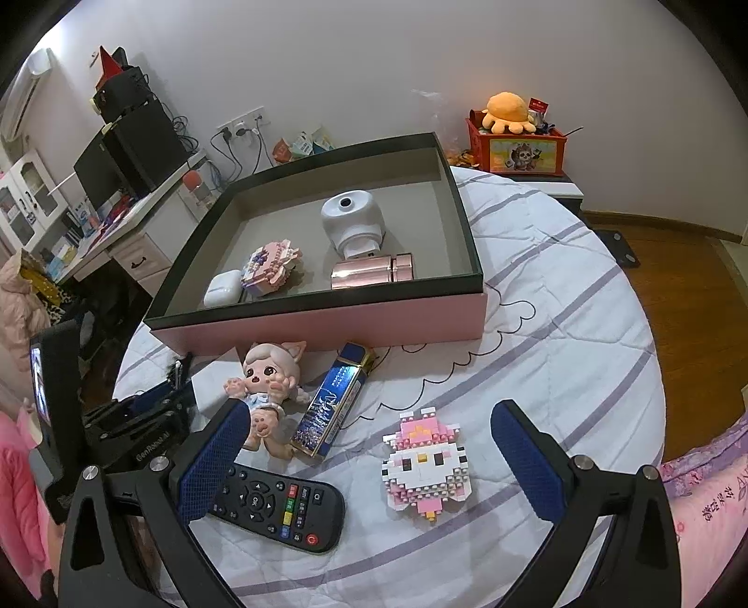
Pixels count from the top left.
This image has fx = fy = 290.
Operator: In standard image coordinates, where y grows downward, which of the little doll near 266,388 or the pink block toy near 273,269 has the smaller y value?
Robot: the pink block toy
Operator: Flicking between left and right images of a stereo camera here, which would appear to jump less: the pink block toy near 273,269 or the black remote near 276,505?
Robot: the pink block toy
